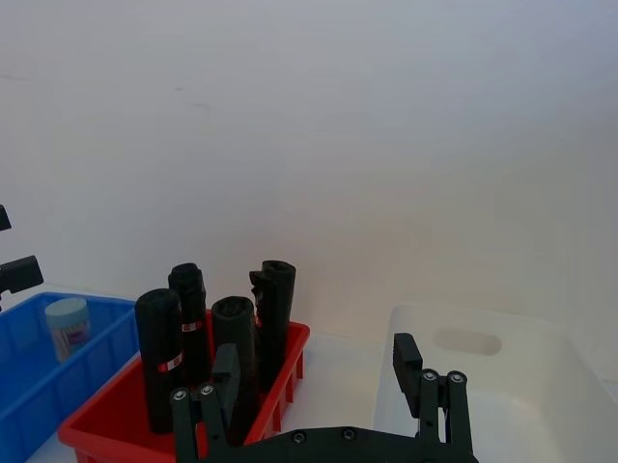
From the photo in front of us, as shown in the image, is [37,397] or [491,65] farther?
[491,65]

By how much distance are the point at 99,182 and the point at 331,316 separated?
18.03 inches

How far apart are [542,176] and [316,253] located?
318 millimetres

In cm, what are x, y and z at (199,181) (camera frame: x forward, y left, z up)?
(60.3, 17.1, 8.0)

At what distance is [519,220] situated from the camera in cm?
49.2

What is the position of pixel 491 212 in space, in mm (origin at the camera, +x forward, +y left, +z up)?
(499, -242, 26)

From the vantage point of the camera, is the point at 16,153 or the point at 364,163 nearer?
the point at 364,163

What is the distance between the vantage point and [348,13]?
478mm

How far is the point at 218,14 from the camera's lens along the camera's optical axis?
521mm

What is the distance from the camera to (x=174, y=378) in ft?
1.311

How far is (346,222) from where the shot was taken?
0.557 m

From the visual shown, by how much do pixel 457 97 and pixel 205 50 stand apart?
35.2 centimetres

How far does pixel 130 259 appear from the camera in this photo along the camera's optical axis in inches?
27.05

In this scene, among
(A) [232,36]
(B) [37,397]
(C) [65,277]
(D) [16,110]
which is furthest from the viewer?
(C) [65,277]

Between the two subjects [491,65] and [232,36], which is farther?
[232,36]

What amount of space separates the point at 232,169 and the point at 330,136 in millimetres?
161

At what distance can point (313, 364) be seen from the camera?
0.547 meters

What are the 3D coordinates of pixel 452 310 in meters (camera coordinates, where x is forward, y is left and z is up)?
(0.467, -0.179, -0.096)

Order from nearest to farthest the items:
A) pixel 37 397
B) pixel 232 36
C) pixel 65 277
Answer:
pixel 37 397
pixel 232 36
pixel 65 277

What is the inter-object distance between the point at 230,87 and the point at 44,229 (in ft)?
1.559

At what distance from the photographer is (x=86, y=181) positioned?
0.662m

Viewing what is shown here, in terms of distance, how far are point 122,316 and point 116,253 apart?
0.672 ft

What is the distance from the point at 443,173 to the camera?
19.73 inches
